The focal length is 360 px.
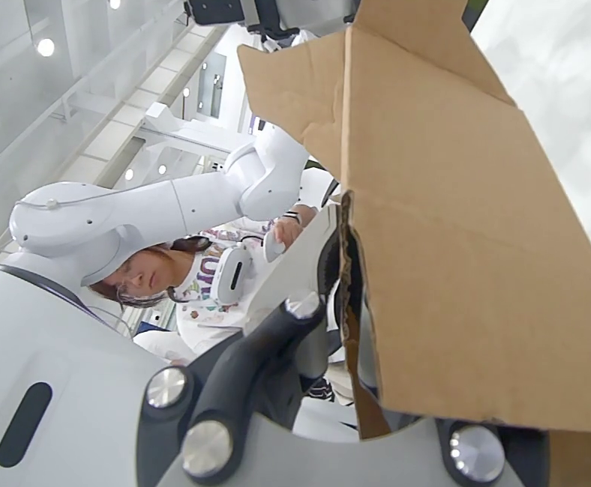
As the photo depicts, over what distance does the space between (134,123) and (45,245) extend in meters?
5.87

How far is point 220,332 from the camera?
97.5cm

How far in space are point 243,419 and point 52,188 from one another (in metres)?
0.56

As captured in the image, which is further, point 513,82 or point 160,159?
point 160,159

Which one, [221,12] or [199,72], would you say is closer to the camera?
[221,12]

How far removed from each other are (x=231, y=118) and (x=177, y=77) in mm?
1057

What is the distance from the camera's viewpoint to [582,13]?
0.26m

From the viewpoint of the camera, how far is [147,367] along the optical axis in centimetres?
45.8

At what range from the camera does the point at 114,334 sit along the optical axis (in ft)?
1.50

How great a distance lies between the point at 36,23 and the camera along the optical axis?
4.35 metres

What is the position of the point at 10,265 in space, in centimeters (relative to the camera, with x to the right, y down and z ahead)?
(-33.4, 2.5, 46.6)

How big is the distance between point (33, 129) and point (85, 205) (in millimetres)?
5198

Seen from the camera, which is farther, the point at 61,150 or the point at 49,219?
the point at 61,150

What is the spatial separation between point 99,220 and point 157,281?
0.50 metres

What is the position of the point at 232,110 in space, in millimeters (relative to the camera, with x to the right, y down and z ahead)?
(-1131, -2313, 6211)

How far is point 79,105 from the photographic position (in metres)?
5.23

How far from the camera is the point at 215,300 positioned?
962 mm

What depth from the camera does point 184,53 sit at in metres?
6.13

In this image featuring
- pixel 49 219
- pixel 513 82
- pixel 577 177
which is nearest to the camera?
pixel 577 177

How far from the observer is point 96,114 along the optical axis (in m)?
5.56

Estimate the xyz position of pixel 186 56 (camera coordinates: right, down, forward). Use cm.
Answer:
(-190.6, -320.5, 609.4)

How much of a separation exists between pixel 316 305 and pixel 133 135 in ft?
20.60

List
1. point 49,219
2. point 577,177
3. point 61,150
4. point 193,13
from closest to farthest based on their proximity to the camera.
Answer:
point 193,13 → point 577,177 → point 49,219 → point 61,150
